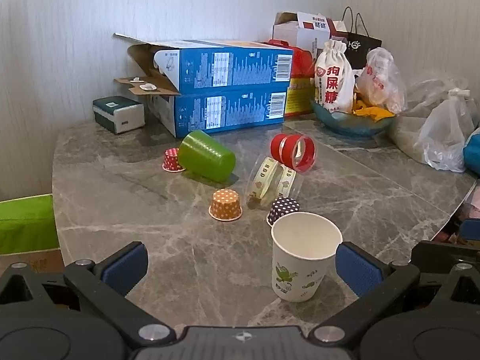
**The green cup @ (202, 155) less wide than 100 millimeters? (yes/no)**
Yes.

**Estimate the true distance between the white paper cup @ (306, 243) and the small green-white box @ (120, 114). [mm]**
553 millimeters.

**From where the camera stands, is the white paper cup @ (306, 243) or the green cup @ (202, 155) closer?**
The white paper cup.

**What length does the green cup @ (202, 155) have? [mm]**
99 millimeters.

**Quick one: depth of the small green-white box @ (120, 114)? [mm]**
666 millimeters.

